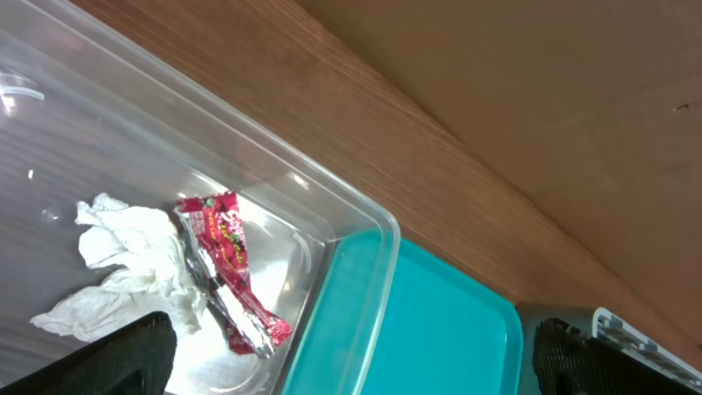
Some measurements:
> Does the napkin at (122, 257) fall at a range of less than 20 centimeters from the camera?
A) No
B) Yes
A)
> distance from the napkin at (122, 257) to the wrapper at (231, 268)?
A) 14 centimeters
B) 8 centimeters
B)
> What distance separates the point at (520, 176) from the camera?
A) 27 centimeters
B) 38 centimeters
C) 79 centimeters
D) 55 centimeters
D)
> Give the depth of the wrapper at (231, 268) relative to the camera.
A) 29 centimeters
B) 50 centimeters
A)
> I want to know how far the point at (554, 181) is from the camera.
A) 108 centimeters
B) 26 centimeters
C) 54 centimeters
C)
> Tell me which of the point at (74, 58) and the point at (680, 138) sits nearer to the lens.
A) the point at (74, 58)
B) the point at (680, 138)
A)
